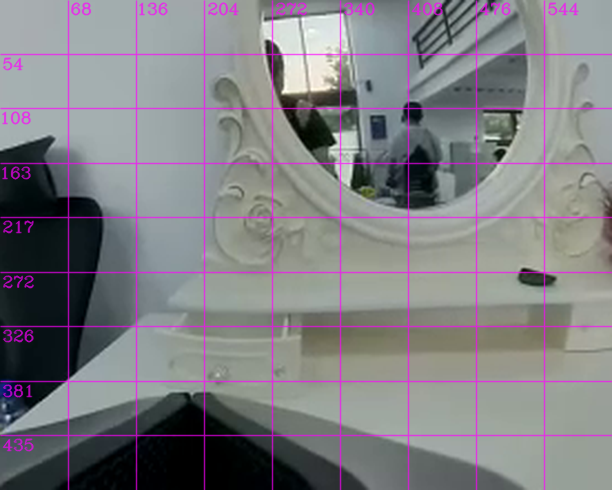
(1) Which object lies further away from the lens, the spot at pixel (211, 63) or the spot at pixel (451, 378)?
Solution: spot at pixel (211, 63)
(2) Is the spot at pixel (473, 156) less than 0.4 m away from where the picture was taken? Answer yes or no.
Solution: No
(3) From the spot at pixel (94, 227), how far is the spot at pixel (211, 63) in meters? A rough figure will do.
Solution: 0.39
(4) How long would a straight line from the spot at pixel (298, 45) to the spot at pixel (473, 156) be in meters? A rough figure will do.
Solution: 0.34
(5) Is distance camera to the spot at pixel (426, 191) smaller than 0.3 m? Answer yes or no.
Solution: No
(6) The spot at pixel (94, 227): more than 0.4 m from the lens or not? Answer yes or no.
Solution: Yes
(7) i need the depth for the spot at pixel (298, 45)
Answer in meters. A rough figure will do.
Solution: 0.51
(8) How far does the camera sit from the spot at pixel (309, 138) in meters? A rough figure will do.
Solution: 0.53
